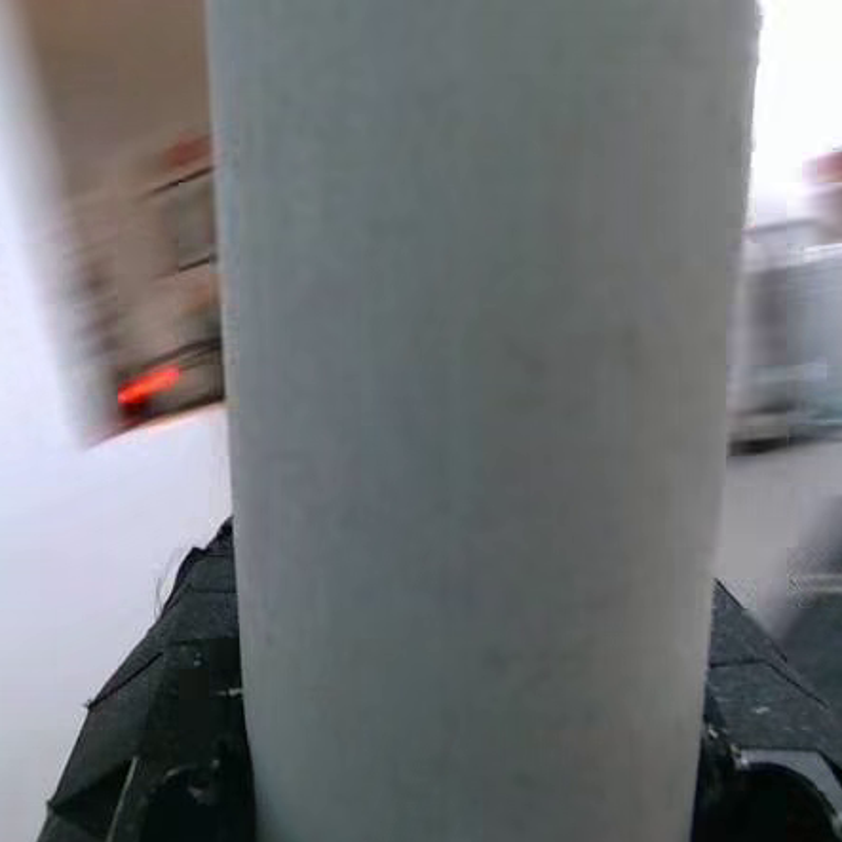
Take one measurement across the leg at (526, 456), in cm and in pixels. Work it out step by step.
Physical size ≈ 3.9 cm
Opposite edges: (232, 456), (725, 456)
Size in the image = 725 - 232 = 493 px
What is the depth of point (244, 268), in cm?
5.8
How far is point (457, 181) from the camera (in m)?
0.050
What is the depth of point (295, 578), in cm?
5.6
